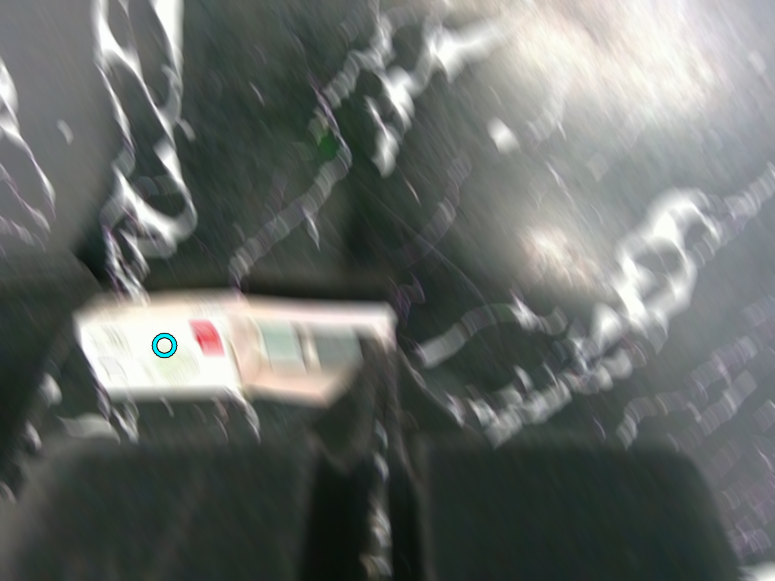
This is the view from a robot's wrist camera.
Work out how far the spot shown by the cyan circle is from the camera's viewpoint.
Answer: about 15.3 centimetres
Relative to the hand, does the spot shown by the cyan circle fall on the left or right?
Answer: left
